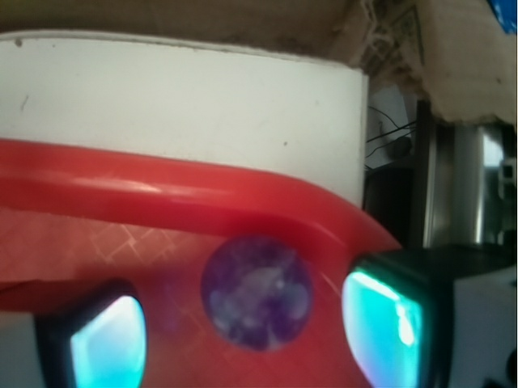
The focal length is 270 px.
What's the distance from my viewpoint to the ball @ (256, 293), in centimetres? 5.7
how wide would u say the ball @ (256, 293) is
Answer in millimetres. 26
